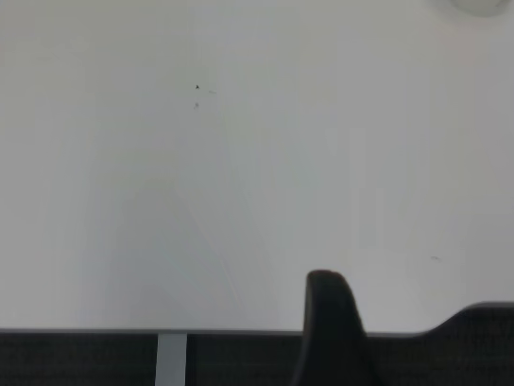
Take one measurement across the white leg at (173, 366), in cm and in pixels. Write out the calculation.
Physical size ≈ 6.3 cm
Endpoints: (156, 366), (185, 367)
Apparent size = √((185 − 156)² + (367 − 366)²) = 29 px
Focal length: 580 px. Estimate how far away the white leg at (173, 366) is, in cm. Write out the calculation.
Depth = focal length × physical size / apparent size = 580 × 6.3 / 29 = 126.0 cm
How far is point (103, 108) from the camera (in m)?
0.568
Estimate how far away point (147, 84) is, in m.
0.577
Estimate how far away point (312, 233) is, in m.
0.500
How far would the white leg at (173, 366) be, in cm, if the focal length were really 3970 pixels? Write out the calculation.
Depth = focal length × physical size / apparent size = 3970 × 6.3 / 29 = 862.4 cm
